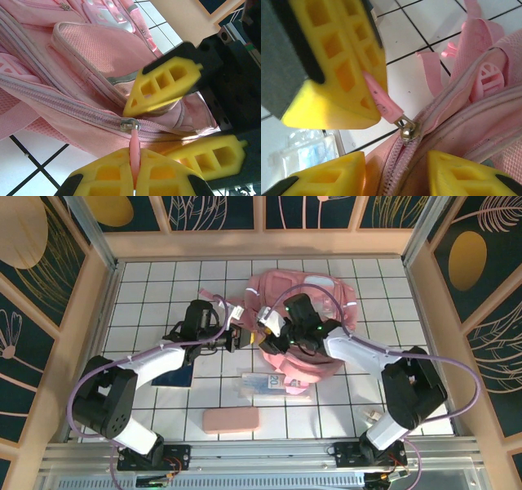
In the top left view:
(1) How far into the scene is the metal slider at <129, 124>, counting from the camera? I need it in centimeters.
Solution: 9.8 centimeters
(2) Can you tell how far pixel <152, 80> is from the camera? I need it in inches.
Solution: 4.6 inches
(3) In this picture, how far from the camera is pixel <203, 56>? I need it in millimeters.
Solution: 106 millimeters
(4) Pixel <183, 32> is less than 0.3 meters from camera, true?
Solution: No
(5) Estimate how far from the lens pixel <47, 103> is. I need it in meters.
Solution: 0.100 meters
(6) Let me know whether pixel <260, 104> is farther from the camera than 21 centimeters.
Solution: No
